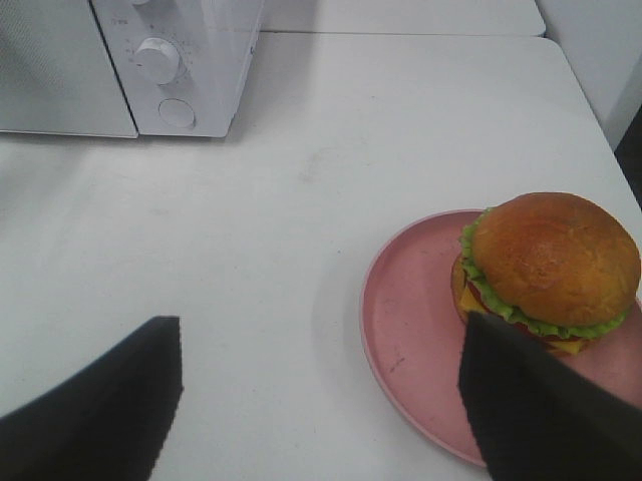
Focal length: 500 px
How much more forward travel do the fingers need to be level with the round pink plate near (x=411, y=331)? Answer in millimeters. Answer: Still 229 mm.
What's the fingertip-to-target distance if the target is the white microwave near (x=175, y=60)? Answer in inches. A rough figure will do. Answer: Approximately 15 in.
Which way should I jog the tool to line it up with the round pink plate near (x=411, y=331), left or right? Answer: It's right for the round pink plate near (x=411, y=331).
